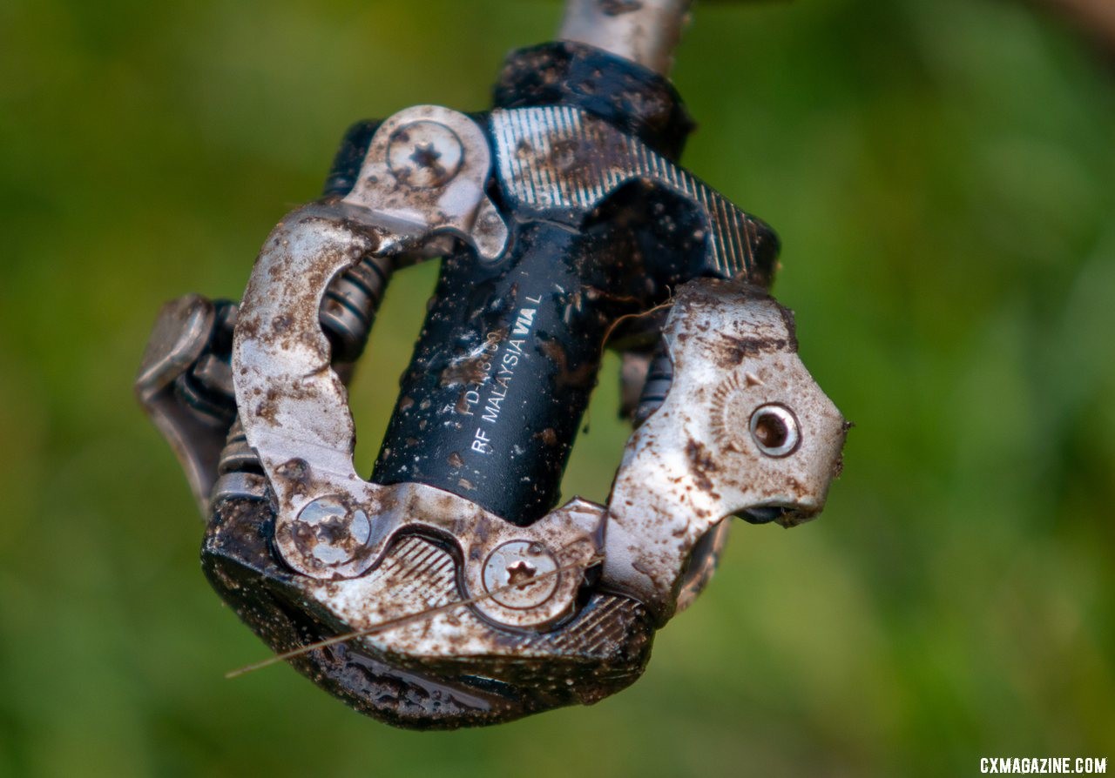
> what is distance between the silver bolt @ (330,532) and the spring coil @ (354,305)
A. 4.8 cm B. 2.7 cm C. 15.1 cm D. 8.5 cm
B
> Range to the torx screw head @ (424,154)?
A. 18.7 cm B. 5.9 cm C. 33.3 cm D. 10.5 cm
A
> The silver bolt @ (330,532) is how far from the camera?
A. 120.3 cm B. 63.0 cm C. 17.3 cm D. 33.0 cm
C
> How far into the scene is the spring coil @ (354,305), counting from the camera?
A. 10.1 cm B. 18.4 cm C. 3.0 cm D. 5.5 cm
B
